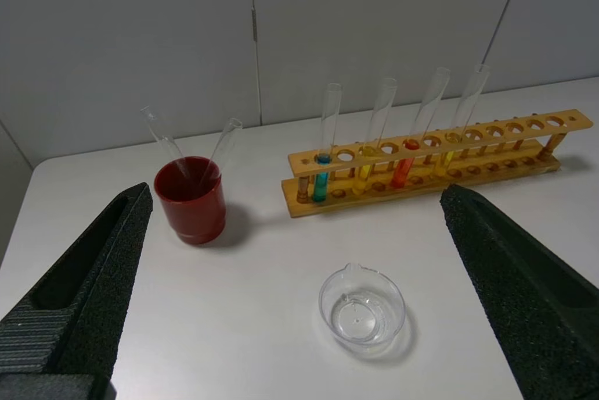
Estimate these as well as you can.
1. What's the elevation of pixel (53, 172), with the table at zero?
Roughly 0.0in.
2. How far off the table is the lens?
Roughly 15.7in.
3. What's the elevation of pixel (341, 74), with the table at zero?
Roughly 2.6in.
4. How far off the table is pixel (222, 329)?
Roughly 0.0in.
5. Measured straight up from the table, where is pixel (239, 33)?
Roughly 6.0in.
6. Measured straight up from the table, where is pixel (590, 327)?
Roughly 12.9in.
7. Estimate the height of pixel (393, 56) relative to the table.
Roughly 3.4in.
